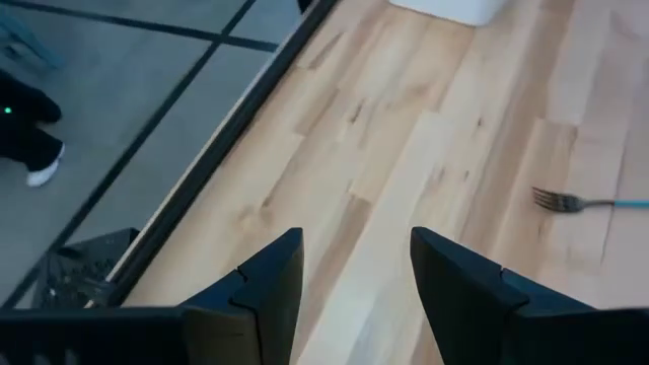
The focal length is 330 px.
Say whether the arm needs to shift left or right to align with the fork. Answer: right
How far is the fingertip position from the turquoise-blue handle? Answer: 36 cm
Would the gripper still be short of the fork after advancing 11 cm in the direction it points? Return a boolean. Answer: true
